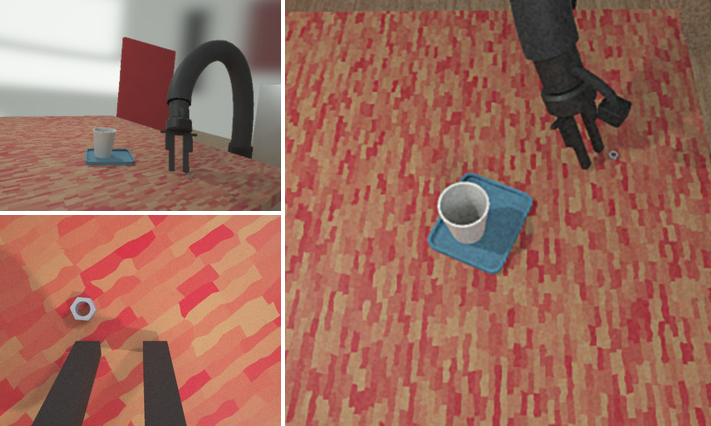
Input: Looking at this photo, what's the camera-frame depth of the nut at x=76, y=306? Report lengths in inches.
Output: 4.5 in.
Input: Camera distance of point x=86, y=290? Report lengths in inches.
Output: 4.7 in.
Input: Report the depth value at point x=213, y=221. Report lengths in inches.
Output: 4.9 in.
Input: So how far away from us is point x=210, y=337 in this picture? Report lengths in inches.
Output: 4.8 in.
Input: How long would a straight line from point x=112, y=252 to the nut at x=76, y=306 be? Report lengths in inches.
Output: 1.6 in.
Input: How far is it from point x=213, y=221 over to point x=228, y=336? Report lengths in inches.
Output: 2.9 in.
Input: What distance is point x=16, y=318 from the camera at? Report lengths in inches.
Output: 4.6 in.
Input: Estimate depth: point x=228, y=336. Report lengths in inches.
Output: 4.8 in.
